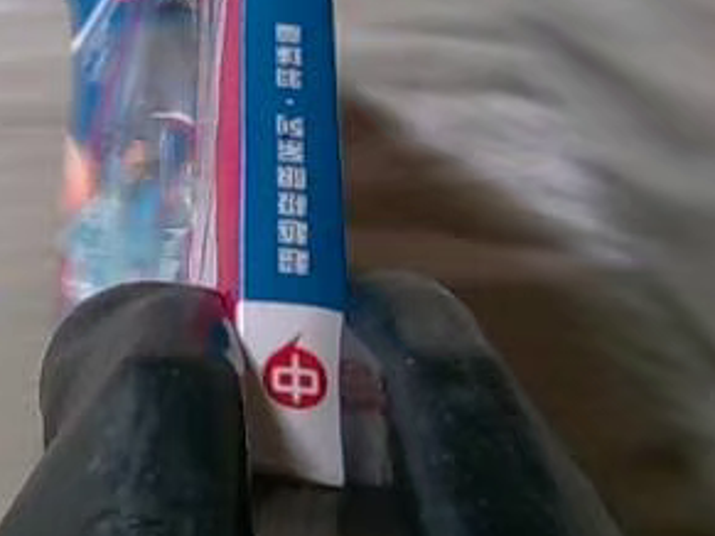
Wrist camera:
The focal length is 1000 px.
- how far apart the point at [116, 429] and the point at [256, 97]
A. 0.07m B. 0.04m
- B
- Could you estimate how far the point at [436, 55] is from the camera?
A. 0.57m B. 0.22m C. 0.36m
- C
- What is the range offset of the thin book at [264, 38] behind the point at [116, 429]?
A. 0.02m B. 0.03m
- B
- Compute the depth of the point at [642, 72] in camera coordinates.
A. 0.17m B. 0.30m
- B
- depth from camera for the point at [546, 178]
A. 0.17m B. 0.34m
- B
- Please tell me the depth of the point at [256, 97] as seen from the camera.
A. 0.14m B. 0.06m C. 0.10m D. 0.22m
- C
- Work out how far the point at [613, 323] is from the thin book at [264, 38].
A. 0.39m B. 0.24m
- B
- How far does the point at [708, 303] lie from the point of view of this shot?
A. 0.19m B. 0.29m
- B
